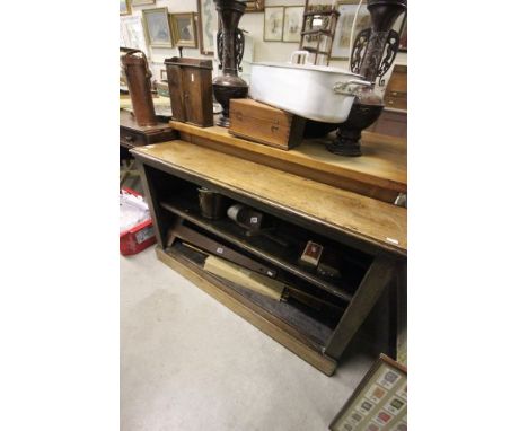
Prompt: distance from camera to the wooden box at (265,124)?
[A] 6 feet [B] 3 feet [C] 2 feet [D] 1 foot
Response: B

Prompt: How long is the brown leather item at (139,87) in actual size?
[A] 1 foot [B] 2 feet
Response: A

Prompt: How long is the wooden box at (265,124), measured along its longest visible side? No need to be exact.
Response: 1 foot.

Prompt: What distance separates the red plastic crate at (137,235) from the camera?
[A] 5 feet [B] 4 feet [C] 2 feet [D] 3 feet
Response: A

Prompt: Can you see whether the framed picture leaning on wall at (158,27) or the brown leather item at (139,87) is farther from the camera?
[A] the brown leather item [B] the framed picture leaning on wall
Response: B

